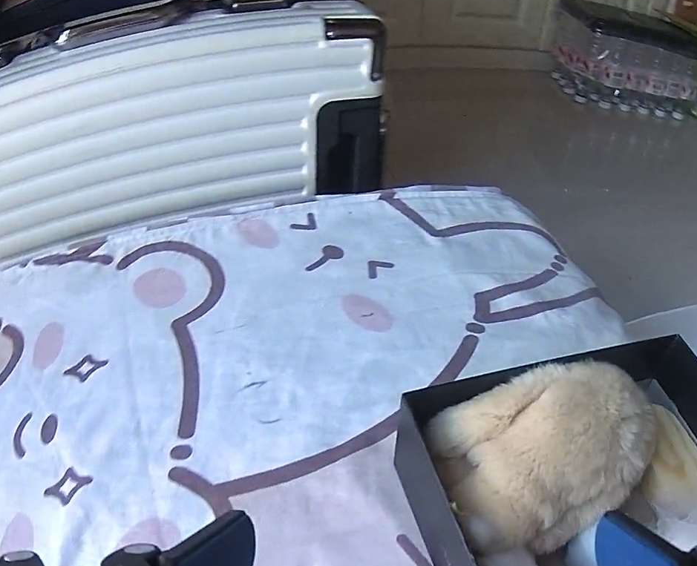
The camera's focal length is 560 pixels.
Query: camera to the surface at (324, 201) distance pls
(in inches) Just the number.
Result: 20.6
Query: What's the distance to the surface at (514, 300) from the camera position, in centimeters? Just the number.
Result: 43.8
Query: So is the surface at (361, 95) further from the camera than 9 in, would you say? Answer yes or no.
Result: Yes
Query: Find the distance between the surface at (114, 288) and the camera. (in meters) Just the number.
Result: 0.448
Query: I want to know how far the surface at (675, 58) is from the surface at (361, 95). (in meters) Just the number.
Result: 1.131
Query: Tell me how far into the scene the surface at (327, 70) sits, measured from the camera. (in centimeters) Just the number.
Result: 46.8
